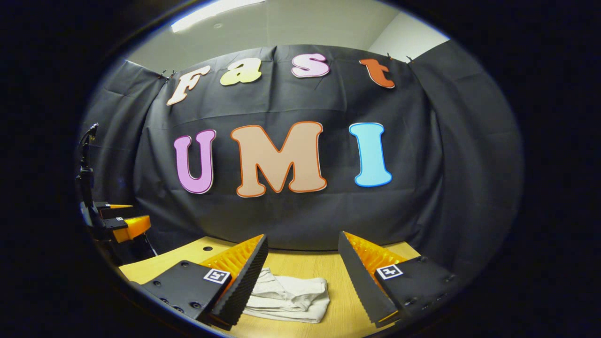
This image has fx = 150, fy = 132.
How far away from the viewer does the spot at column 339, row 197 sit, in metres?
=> 0.560m
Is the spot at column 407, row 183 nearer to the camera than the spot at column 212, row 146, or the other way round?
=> the spot at column 407, row 183
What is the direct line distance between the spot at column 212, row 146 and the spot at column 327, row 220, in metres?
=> 0.632m
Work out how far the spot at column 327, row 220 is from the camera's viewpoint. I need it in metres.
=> 0.568m
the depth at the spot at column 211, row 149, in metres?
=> 0.605m
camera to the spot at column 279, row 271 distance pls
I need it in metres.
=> 0.452m
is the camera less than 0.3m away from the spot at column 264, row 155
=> nope
